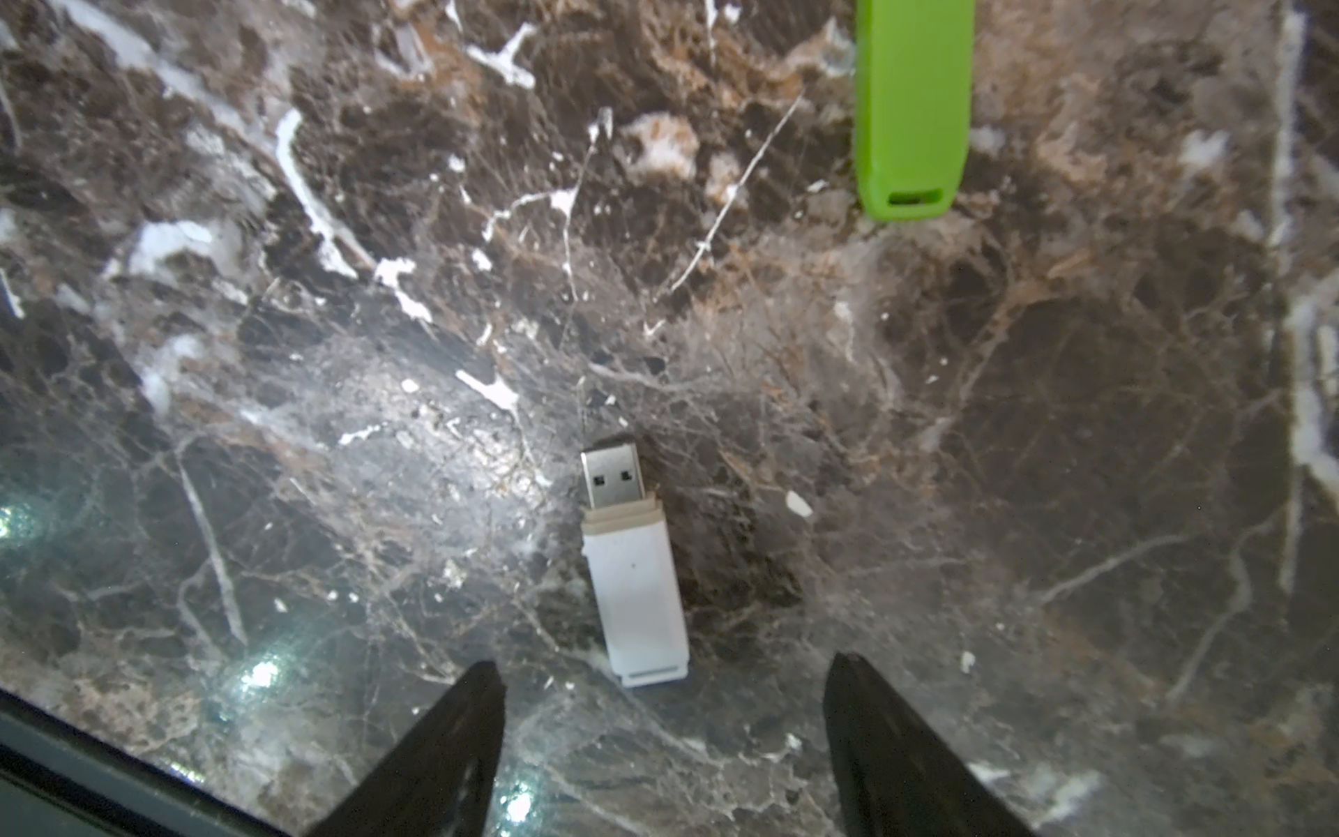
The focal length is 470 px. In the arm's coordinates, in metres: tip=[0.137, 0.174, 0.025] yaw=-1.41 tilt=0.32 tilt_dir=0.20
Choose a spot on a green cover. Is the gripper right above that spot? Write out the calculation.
Green cover: pixel (913, 36)
Where the gripper would land: (670, 649)
Error right in the image ≈ 0.043 m
Error up in the image ≈ 0.116 m
Image right, in the arm's axes = (cos(yaw), sin(yaw)) = (cos(-1.41), sin(-1.41)) = (0.160, -0.987)
Image up, in the arm's axes = (-sin(yaw), cos(yaw)) = (0.987, 0.160)
Move = error right · image right + error up · image up = 0.043 · (0.160, -0.987) + 0.116 · (0.987, 0.160) = (0.121, -0.024) m
Goal = tip + move = (0.137, 0.174) + (0.121, -0.024) = (0.258, 0.150) m
Distance to move = √(0.121² + (-0.024)²) = 0.123 m
Lined up (within 0.02 m)? 0.123 ≥ 0.02, so no
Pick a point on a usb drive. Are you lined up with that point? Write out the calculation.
Usb drive: pixel (625, 538)
Where the gripper would land: (670, 649)
Error right in the image ≈ -0.010 m
Error up in the image ≈ 0.025 m
Image right, in the arm's axes = (cos(yaw), sin(yaw)) = (cos(-1.41), sin(-1.41)) = (0.160, -0.987)
Image up, in the arm's axes = (-sin(yaw), cos(yaw)) = (0.987, 0.160)
Move = error right · image right + error up · image up = -0.010 · (0.160, -0.987) + 0.025 · (0.987, 0.160) = (0.023, 0.014) m
Goal = tip + move = (0.137, 0.174) + (0.023, 0.014) = (0.160, 0.188) m
Distance to move = √(0.023² + 0.014²) = 0.027 m
Lined up (within 0.02 m)? 0.027 ≥ 0.02, so no
